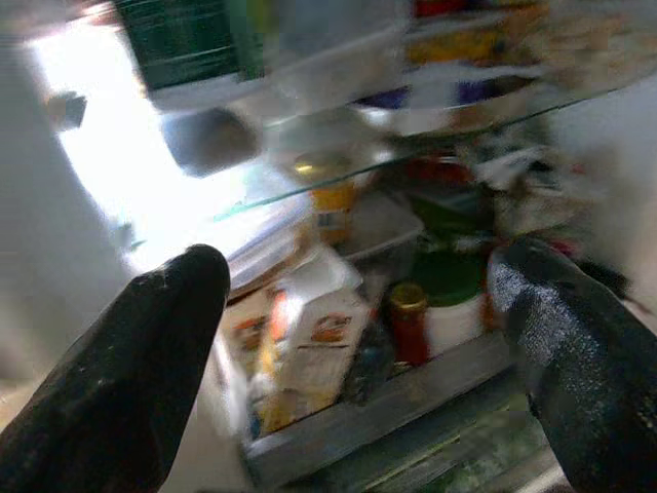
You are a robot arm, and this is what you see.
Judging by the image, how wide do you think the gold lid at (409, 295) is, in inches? 1.4in.
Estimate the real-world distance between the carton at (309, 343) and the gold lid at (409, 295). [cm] 12.1cm.
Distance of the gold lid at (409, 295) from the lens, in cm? 43.7cm.
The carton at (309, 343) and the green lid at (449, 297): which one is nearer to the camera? The carton.
